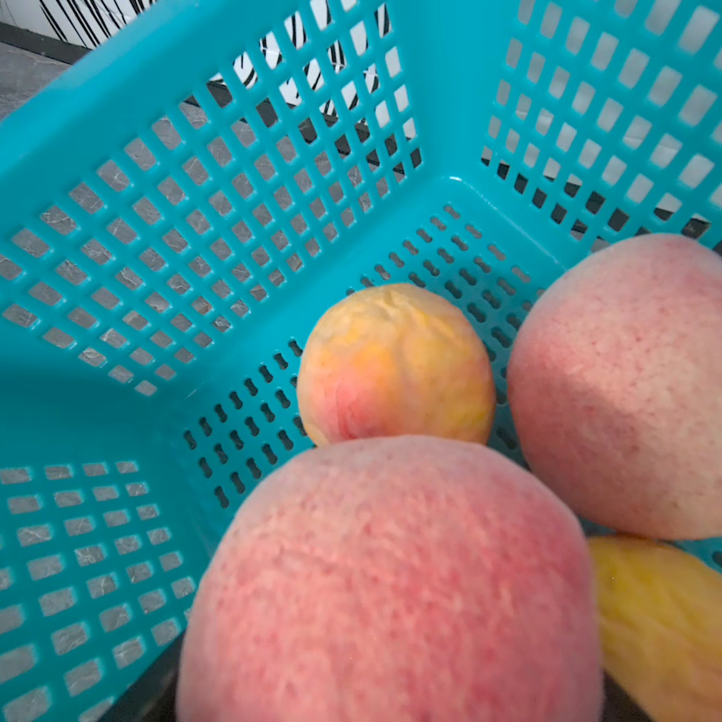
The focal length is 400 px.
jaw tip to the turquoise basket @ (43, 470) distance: 4.8 in
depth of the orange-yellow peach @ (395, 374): 4.9 in
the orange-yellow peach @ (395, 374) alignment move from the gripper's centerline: right by 0.2 in and up by 1.1 in
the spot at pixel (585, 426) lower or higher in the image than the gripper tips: higher
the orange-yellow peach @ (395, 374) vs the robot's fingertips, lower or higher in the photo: higher
